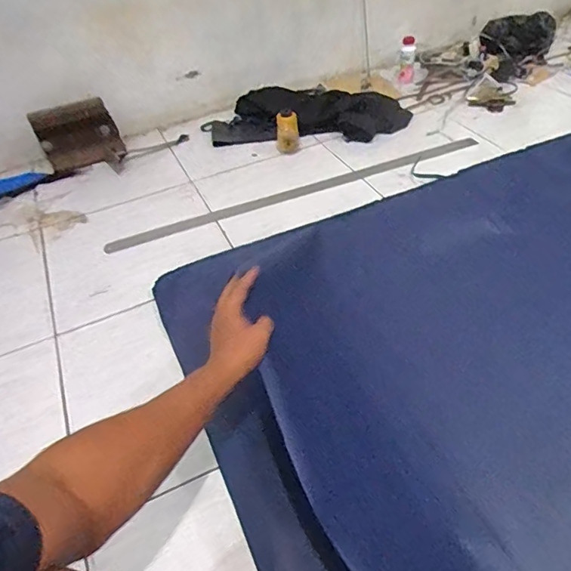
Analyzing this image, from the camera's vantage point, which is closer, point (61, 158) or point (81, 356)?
point (81, 356)

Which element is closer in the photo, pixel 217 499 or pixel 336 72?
pixel 217 499

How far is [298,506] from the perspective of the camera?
2.137 feet

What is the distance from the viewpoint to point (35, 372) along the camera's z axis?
0.85 metres

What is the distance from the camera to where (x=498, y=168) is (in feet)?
3.71

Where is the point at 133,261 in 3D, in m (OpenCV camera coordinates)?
(-0.341, -0.053, 1.064)

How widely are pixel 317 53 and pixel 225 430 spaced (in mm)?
1384

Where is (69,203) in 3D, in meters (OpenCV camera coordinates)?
(-0.563, -0.214, 1.238)

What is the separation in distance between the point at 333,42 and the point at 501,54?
1.864 feet

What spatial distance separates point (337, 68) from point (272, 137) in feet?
1.55

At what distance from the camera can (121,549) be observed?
62.2cm

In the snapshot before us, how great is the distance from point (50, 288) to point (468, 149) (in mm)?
1109

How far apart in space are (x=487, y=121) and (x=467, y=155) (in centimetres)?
19.4

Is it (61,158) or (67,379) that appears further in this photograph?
(61,158)

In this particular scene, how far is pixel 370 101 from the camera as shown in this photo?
1504 millimetres

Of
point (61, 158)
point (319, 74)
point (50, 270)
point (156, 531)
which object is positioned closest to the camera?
point (156, 531)

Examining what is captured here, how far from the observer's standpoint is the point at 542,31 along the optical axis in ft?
5.30

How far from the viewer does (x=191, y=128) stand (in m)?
1.50

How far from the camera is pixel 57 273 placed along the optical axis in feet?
3.35

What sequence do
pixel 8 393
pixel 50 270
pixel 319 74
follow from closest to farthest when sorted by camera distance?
pixel 8 393 → pixel 50 270 → pixel 319 74

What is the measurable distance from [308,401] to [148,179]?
2.856ft

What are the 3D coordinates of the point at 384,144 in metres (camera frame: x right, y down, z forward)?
(0.282, -0.400, 1.349)

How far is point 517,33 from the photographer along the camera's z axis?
1615mm
